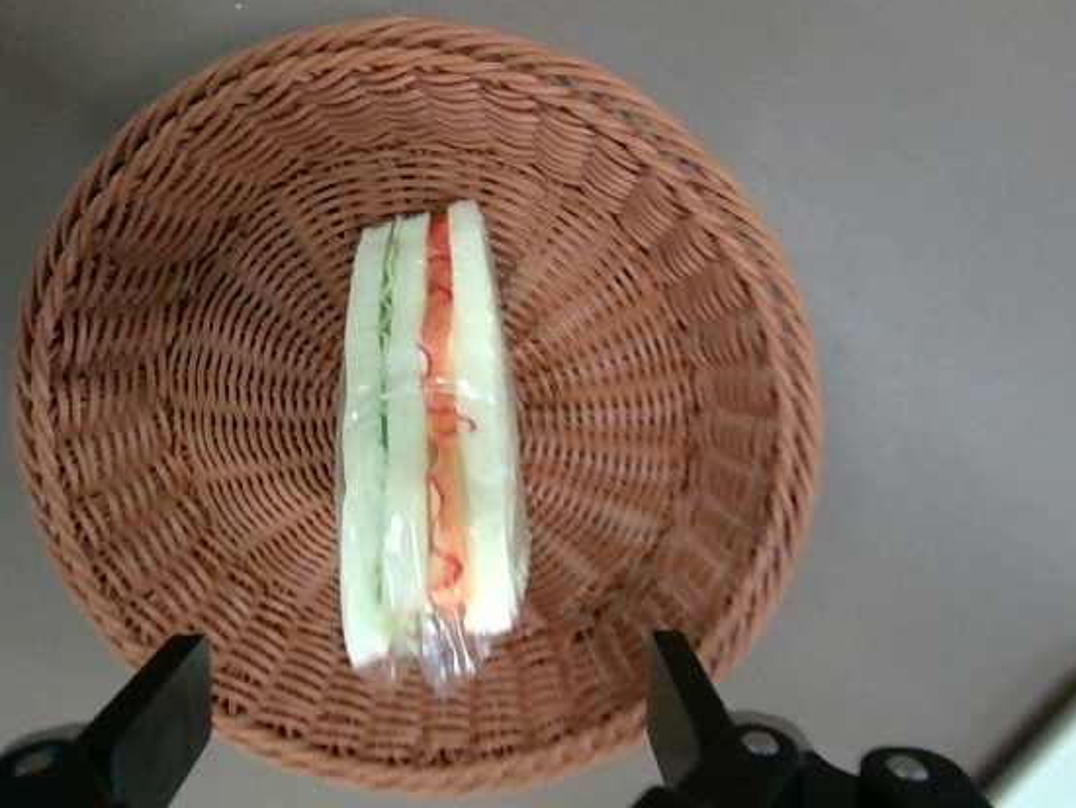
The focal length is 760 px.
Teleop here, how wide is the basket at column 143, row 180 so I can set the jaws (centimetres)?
29.1 cm
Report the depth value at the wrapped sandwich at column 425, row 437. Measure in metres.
0.229 m
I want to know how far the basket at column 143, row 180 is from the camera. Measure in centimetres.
26.2 cm
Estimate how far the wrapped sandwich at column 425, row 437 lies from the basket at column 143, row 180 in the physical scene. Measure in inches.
5.4 in
